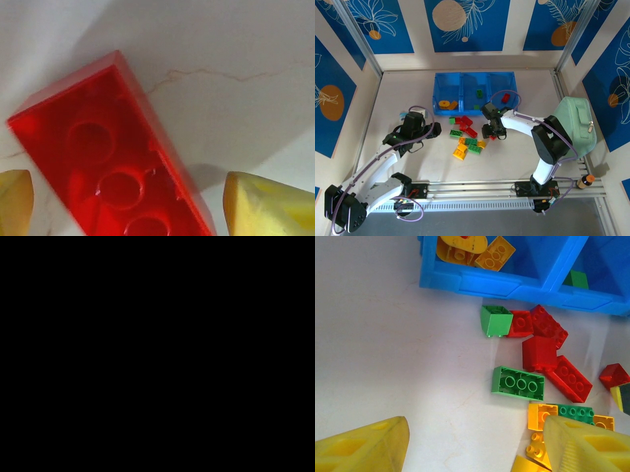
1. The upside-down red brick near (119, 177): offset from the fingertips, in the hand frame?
The end effector reaches the upside-down red brick near (119, 177) with its fingertips after moving 0.3cm to the left, 0.7cm up and 0.4cm back.
